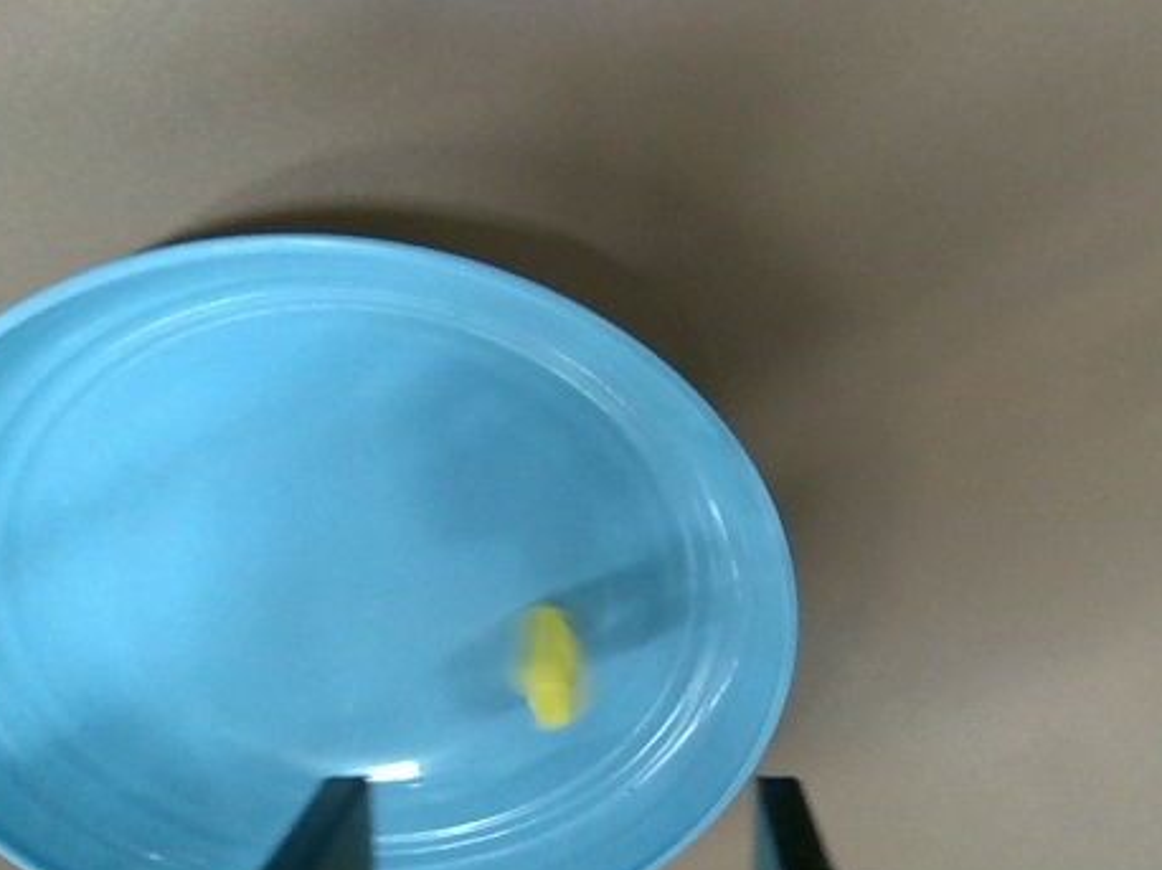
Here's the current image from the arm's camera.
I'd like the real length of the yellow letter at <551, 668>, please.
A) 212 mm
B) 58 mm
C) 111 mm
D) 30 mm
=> D)
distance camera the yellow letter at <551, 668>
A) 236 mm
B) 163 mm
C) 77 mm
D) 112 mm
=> A)
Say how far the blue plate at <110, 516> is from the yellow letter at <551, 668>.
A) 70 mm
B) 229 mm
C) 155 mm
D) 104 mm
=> D)
